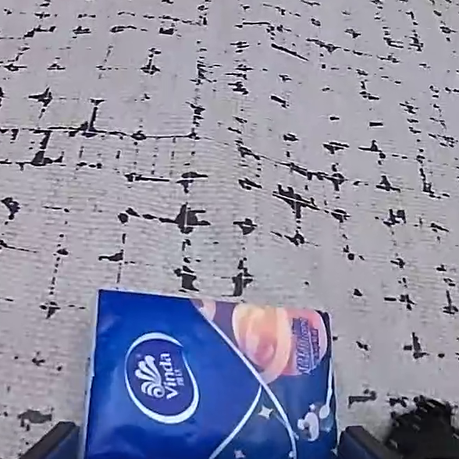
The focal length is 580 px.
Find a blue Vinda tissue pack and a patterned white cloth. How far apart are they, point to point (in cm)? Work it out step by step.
Blue Vinda tissue pack: at (211, 382), depth ≈ 14.8 cm
Patterned white cloth: at (65, 128), depth ≈ 22.3 cm
Difference across the image ≈ 10.8 cm
Depth difference = 22.3 - 14.8 = 7.5 cm
Distance = sqrt(difference across the image^2 + depth difference^2) = sqrt(10.8^2 + 7.5^2) = 13.1 cm
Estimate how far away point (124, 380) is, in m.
0.144
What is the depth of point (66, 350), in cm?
17.3
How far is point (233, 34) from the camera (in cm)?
27.5
